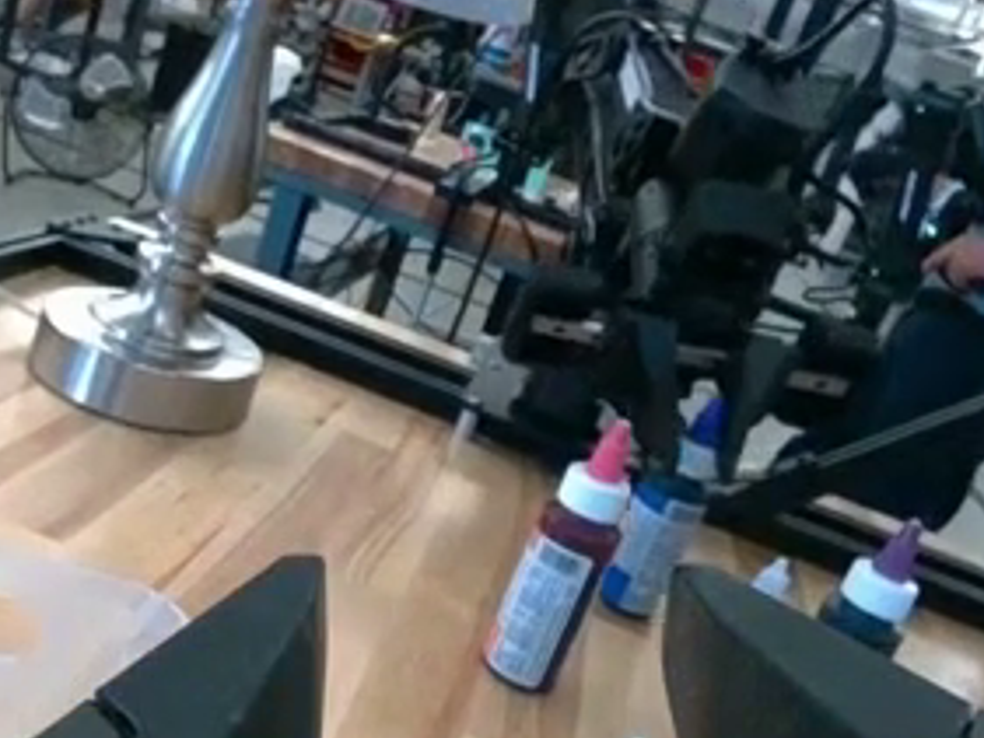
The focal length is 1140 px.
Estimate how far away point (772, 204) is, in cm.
56.5
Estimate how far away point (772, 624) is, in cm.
9.0
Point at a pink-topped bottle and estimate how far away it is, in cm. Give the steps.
Location: (572, 540)
Opposite edges: (508, 683), (627, 426)
Span in the image = √((627 − 508)² + (683 − 426)²) = 283 px
True span ≈ 12.1 cm
Depth = focal length × true span ÷ span in the image = 1140 × 12.1 ÷ 283 = 48.7 cm
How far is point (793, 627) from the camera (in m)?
0.09
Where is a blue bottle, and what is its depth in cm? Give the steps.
Location: (674, 494)
Opposite edges: (628, 612), (705, 406)
Span in the image = √((705 − 628)² + (612 − 406)²) = 220 px
True span ≈ 11.6 cm
Depth = focal length × true span ÷ span in the image = 1140 × 11.6 ÷ 220 = 60.1 cm
